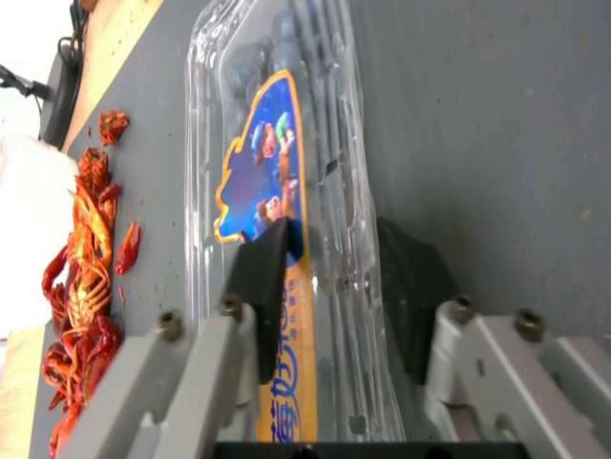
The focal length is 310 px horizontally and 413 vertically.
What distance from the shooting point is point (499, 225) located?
0.101 meters

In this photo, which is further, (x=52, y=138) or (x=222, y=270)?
(x=52, y=138)

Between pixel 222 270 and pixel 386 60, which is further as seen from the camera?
pixel 222 270

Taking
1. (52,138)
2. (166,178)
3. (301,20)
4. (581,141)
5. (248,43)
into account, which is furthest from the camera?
(52,138)

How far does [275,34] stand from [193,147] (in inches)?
3.46

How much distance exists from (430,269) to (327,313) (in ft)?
0.148

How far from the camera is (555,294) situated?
0.090 meters

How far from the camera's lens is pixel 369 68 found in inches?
5.55

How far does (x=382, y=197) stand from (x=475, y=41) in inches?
2.17

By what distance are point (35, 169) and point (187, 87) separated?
10.21 inches

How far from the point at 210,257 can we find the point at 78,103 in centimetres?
48.8

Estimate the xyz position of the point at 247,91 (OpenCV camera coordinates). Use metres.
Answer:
(-0.034, -0.063, 0.182)

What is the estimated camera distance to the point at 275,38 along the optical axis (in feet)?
0.559

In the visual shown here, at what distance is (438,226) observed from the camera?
0.114 metres

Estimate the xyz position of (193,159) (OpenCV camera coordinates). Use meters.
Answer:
(-0.081, -0.040, 0.222)

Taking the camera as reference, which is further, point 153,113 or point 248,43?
point 153,113

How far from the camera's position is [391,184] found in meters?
0.128

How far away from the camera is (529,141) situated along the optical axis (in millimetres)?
99

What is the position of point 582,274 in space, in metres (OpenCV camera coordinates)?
(0.079, 0.009, 0.087)

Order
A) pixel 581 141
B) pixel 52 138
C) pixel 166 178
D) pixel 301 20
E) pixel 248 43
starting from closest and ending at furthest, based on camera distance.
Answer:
pixel 581 141
pixel 301 20
pixel 248 43
pixel 166 178
pixel 52 138

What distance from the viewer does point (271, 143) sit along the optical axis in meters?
0.145

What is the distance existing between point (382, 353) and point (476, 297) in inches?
1.39

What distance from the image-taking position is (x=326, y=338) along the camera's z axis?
122 millimetres
